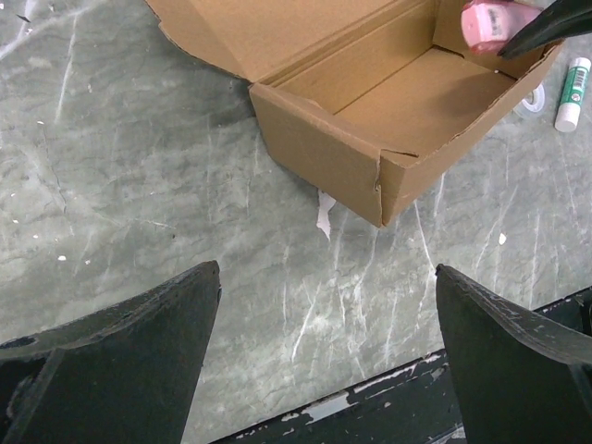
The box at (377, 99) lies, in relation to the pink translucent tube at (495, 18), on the left side of it in the image.
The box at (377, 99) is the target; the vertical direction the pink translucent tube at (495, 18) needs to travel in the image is down.
